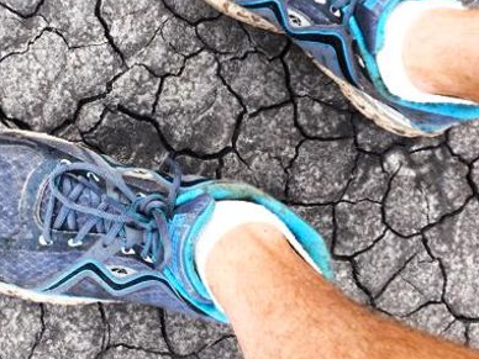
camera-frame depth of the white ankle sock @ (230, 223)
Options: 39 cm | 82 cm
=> 82 cm
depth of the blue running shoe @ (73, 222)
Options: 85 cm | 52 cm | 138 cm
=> 85 cm
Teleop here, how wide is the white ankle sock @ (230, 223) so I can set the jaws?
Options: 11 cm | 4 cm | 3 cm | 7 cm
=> 7 cm
